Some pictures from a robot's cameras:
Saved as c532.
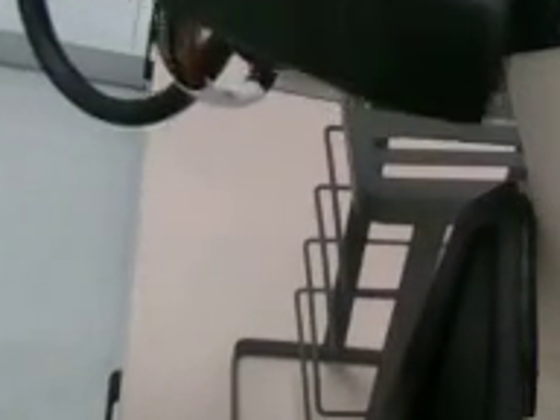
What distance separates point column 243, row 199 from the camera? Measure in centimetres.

58 cm.

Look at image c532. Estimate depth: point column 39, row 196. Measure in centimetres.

182 cm.

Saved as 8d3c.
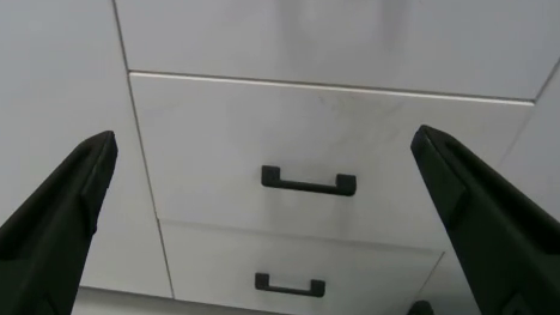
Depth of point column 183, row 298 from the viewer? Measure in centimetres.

62 cm.

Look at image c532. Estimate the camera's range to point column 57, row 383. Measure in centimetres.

149 cm.

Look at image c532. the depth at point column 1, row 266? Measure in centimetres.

168 cm.

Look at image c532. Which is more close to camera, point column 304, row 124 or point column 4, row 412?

Point column 304, row 124.

